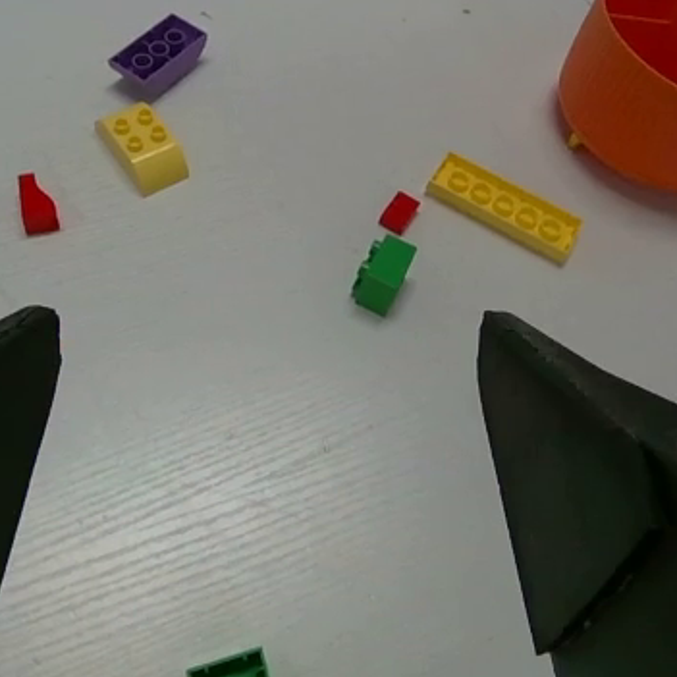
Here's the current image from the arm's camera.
The gap from the gripper tips to the green brick at 380,274 is around 27 centimeters.
The purple brick at 162,56 is located 38 centimeters from the end effector's fingertips.
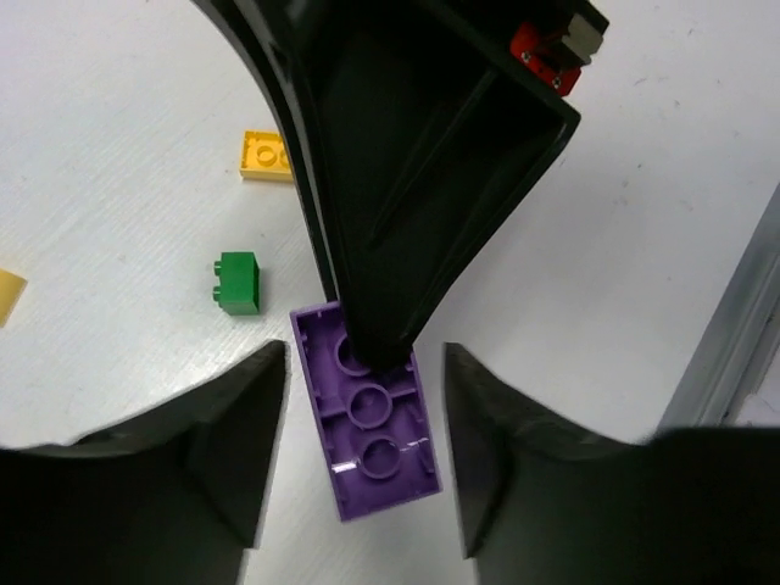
The gap from the gripper tips to the purple brick at 372,417 is around 2 centimeters.
The yellow brick at 263,155 is located 23 centimeters from the end effector's fingertips.
